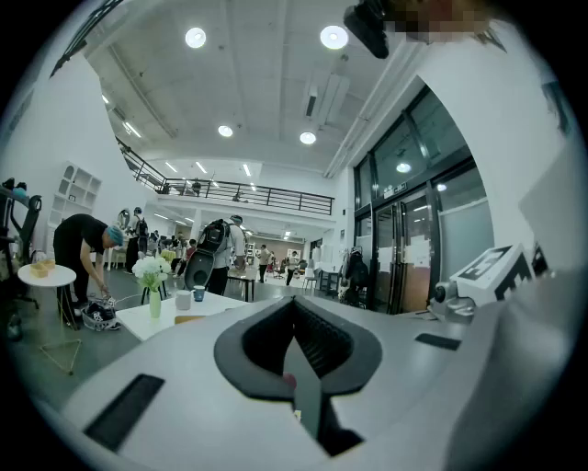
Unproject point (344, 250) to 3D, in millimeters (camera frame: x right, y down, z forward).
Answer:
(1653, 627, 4052)

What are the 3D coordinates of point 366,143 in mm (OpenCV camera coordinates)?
(2125, -2444, 3262)

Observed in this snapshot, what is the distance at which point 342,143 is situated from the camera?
13.635 ft

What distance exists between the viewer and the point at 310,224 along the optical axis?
4.996m

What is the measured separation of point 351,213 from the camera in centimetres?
421.0

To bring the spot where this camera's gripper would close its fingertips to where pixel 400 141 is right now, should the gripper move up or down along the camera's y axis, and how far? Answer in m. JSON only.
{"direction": "up", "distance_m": 2.172}

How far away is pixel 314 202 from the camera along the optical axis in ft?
17.133

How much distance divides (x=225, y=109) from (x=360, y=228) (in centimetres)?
576.1

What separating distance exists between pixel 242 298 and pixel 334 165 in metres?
5.241

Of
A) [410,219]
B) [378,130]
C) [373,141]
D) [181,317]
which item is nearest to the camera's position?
[181,317]

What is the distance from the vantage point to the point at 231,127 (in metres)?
4.074

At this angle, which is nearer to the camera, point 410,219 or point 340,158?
point 410,219

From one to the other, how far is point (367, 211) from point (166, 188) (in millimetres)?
7474

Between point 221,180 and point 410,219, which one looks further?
point 221,180

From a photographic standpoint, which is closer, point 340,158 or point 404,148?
point 404,148

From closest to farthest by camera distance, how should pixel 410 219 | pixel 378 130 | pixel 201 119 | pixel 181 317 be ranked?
pixel 181 317, pixel 410 219, pixel 378 130, pixel 201 119

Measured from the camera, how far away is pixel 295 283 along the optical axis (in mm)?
4870

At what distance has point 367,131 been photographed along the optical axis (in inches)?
117.54

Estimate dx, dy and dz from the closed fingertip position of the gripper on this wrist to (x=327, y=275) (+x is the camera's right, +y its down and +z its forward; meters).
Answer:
(1.215, 1.467, 4.321)

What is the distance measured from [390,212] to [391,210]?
0.593 feet

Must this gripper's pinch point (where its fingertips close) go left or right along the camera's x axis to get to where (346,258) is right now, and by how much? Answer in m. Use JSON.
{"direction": "right", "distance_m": 1.468}

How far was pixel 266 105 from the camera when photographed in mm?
3289

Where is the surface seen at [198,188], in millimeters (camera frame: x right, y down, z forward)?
(-3664, -1677, 4795)

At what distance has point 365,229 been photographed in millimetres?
3798

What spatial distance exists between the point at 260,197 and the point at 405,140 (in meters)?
4.725

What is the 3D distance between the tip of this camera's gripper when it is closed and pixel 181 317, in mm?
697

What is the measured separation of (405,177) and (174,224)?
7.828 meters
